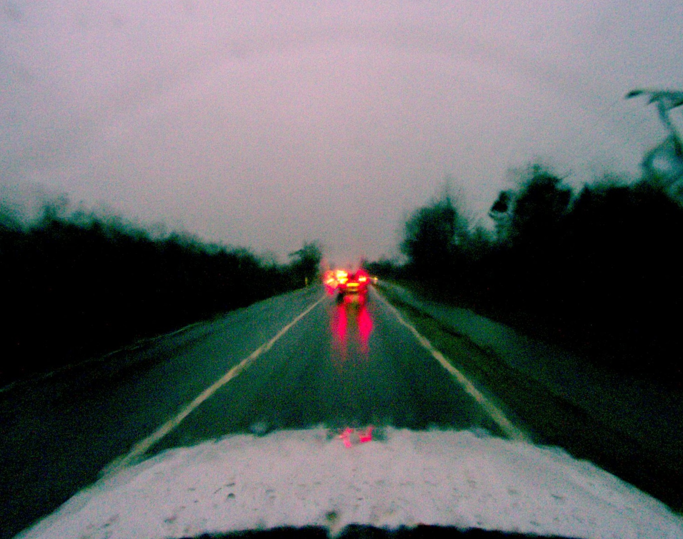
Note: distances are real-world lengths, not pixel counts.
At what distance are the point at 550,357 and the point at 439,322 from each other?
533 centimetres

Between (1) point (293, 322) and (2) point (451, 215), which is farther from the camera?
(2) point (451, 215)

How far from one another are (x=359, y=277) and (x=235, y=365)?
14643 mm

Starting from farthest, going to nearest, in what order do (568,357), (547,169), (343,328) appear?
(547,169)
(343,328)
(568,357)

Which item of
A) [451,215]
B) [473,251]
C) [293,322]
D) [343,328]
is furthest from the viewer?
[451,215]

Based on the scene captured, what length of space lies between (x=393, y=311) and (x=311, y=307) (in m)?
3.78

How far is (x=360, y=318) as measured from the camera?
812 inches

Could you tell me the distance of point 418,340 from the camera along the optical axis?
378 inches

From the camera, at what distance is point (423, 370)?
253 inches

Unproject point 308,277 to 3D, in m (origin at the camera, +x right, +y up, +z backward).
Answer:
(-4.07, -0.97, -52.18)

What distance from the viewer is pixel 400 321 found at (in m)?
12.8

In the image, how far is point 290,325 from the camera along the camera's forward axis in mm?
12169

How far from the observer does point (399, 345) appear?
846 centimetres

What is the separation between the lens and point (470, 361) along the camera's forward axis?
7.34 m

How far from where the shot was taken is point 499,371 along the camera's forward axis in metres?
6.77

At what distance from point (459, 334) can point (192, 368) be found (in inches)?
264

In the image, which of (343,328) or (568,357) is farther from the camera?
(343,328)

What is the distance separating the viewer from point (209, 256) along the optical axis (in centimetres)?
3678

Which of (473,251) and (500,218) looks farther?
(473,251)

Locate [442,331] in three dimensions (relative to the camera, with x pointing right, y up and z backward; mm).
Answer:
(2715, -1657, -11287)

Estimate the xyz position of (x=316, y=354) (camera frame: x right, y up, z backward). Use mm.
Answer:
(-473, -1565, -7827)

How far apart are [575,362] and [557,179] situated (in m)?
23.4

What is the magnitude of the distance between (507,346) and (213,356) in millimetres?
6059
